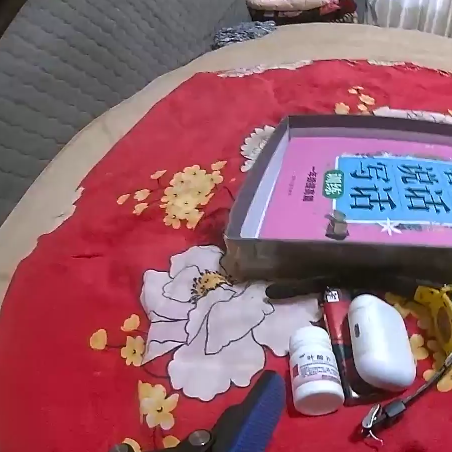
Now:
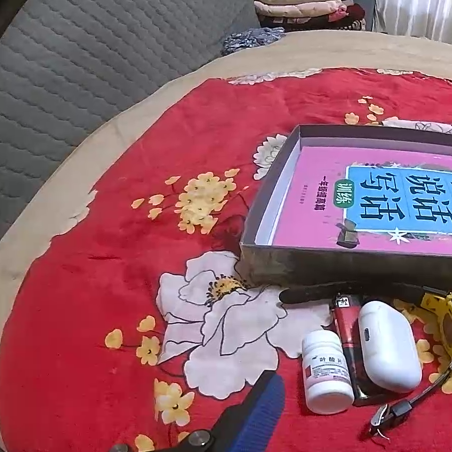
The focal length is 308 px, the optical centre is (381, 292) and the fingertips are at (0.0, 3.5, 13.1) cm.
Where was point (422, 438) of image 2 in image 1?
[418, 438]
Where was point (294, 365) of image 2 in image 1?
[282, 363]
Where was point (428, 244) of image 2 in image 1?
[421, 234]
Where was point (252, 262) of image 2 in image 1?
[237, 256]
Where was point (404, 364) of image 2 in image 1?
[397, 361]
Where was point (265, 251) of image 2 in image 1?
[250, 244]
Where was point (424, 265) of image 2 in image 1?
[417, 257]
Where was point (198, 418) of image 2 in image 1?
[182, 421]
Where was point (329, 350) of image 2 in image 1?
[318, 347]
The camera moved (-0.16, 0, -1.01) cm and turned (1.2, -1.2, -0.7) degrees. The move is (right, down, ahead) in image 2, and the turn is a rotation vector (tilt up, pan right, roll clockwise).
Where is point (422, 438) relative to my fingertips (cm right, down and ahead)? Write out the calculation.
Same point in image 1: (418, 438)
Lens distortion: too large to triangulate
Depth ≈ 16.2 cm
Right of the camera ≈ 2.4 cm
Down from the camera ≈ 8.4 cm
From the fingertips = (right, down, depth) - fingertips = (2.4, 8.4, 16.2) - (0.0, 3.5, 13.1) = (2.4, 4.9, 3.1) cm
Between the fingers? no
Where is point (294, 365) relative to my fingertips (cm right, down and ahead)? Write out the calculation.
Same point in image 1: (282, 363)
Lens distortion: small
Without the rotation = (282, 363) rotated by (-1.2, 1.2, 0.7) degrees = (288, 368)
Disparity in x = 288 - 294 = -6 px, too small to triangulate
Depth ≈ 18.5 cm
Right of the camera ≈ -5.5 cm
Down from the camera ≈ 4.6 cm
From the fingertips = (right, down, depth) - fingertips = (-5.5, 4.6, 18.5) - (0.0, 3.5, 13.1) = (-5.5, 1.1, 5.4) cm
Between the fingers? no
